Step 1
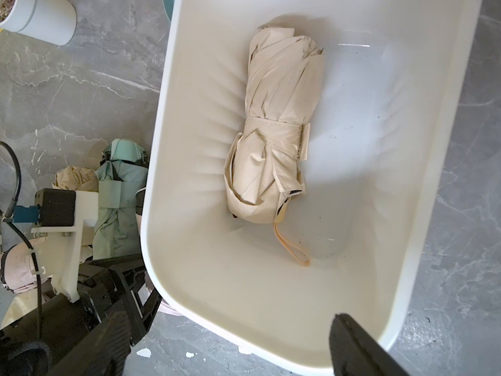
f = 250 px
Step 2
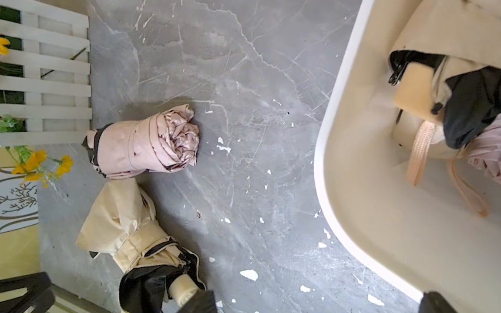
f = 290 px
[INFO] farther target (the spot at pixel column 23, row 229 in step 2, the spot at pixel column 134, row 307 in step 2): the spot at pixel column 23, row 229 in step 2
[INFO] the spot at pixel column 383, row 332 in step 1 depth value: 13.4 cm
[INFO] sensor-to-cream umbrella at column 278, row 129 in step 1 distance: 23.3 cm
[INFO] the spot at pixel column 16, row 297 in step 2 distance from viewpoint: 33.1 cm
